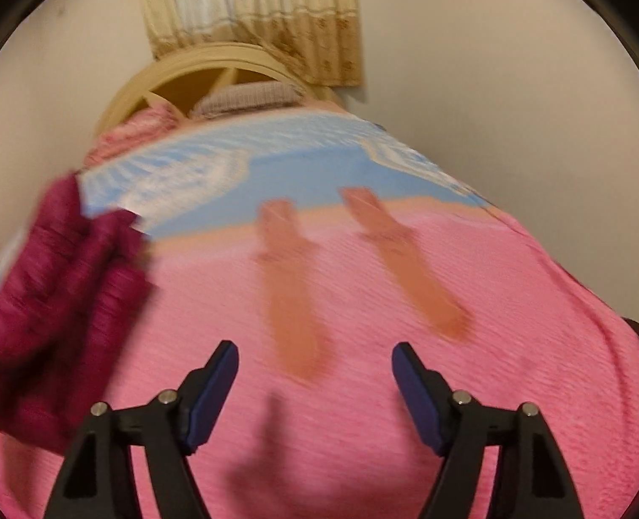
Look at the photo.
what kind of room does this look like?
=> a bedroom
How far off is the cream headboard near <202, 69> from whoever took this picture, in centimeters?
=> Depth: 120.0 cm.
If I'm looking through this camera, how far away is the point near <247, 97>, in centimeters?
=> Estimated at 116.4 cm.
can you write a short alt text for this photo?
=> a robot gripper reaches over a neatly covered bed with a pair of tan socks and a puffy maroon item on it.
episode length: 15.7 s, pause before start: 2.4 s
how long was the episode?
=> the episode was 15.7 s long.
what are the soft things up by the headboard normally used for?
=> resting your head on
